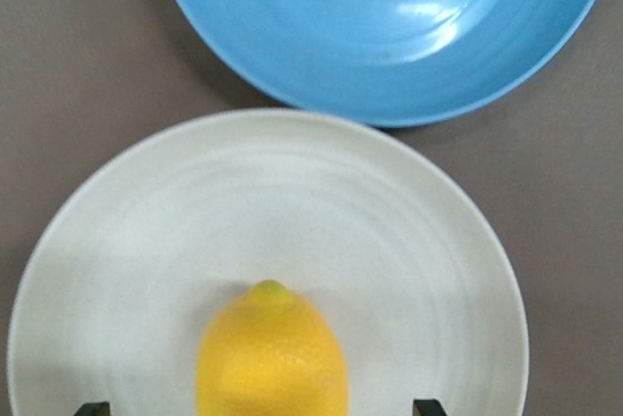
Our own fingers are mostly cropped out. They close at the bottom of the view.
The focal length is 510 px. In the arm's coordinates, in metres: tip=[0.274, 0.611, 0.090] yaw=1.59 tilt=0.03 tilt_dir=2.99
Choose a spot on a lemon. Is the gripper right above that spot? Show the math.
Lemon: pixel (271, 391)
Spot straight below the gripper: (265, 381)
Gap right in the image ≈ 0.002 m
Gap up in the image ≈ -0.003 m
Image right, in the arm's axes = (cos(yaw), sin(yaw)) = (cos(1.59), sin(1.59)) = (-0.019, 1.000)
Image up, in the arm's axes = (-sin(yaw), cos(yaw)) = (-1.000, -0.019)
Move = gap right × image right + gap up × image up = 0.002 × (-0.019, 1.000) + (-0.003) × (-1.000, -0.019) = (0.003, 0.002) m
Target = tip + move = (0.274, 0.611) + (0.003, 0.002) = (0.277, 0.613) m
Length of the move = √(0.003² + 0.002²) = 0.004 m
Lined up (within 0.02 m)? 0.004 < 0.02, so yes
